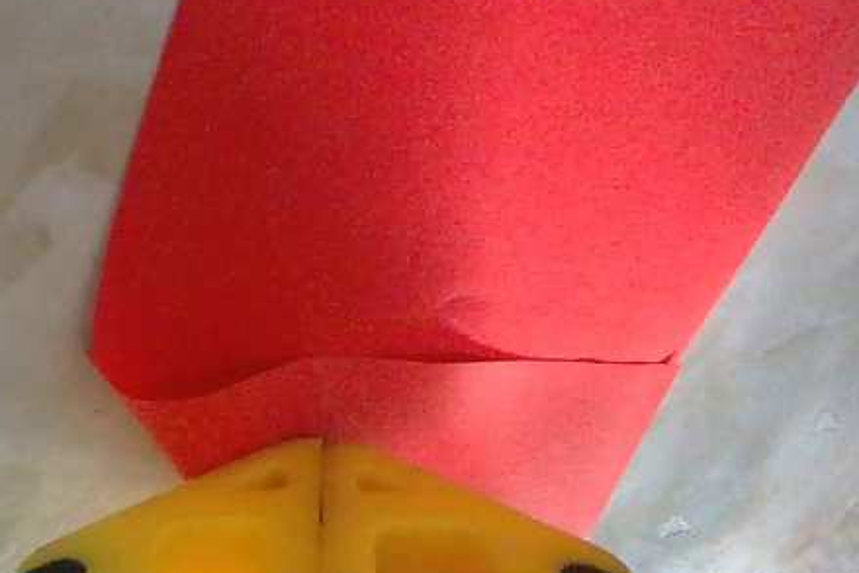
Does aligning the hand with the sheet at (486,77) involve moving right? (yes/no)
Yes.
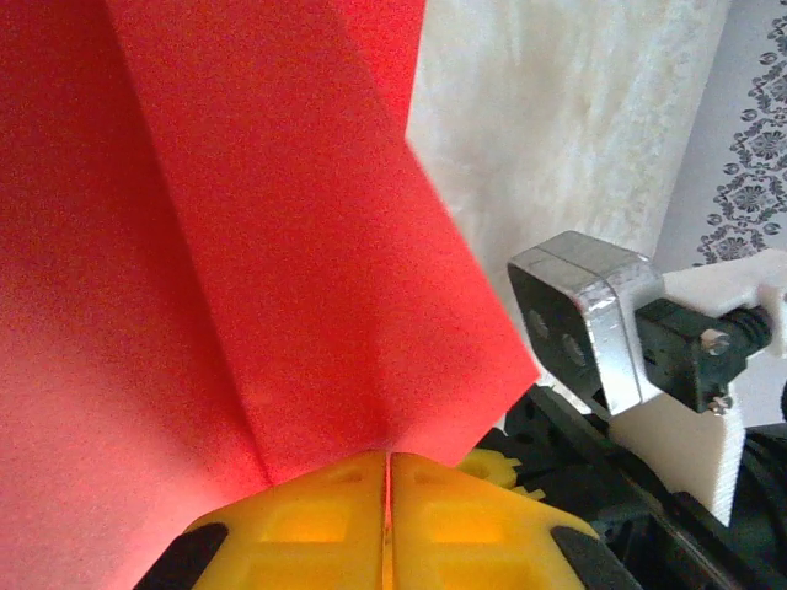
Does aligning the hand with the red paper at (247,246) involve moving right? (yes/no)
No.
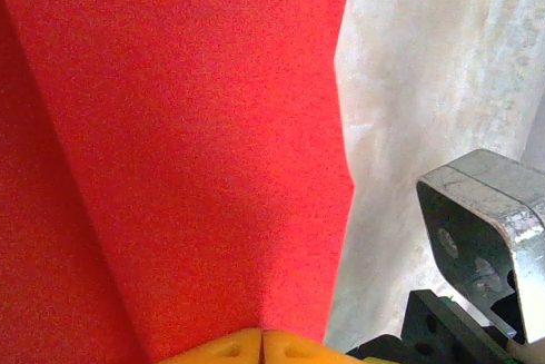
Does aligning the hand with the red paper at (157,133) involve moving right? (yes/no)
No.
